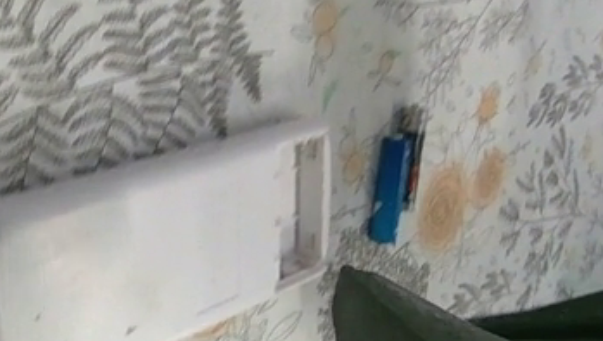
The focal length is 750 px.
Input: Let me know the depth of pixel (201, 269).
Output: I'd estimate 0.212 m.
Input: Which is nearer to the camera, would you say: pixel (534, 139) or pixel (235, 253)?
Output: Pixel (235, 253) is the nearer one.
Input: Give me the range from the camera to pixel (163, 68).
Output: 0.211 m.
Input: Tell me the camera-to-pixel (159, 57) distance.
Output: 0.209 m.
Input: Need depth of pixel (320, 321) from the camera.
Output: 0.297 m, roughly.
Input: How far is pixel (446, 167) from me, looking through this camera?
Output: Close to 0.351 m.
